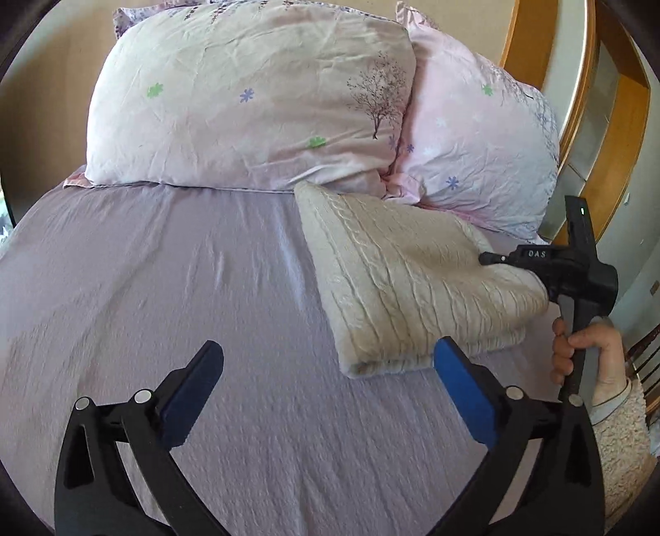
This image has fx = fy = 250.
Prompt: The surface at (304, 425) to the surface at (206, 334), how far?
Response: roughly 9.3 centimeters

Prompt: At what distance from the camera does the smooth lilac bedsheet near (164, 288) appear?
Response: The camera is 18.0 centimeters from the smooth lilac bedsheet near (164, 288).

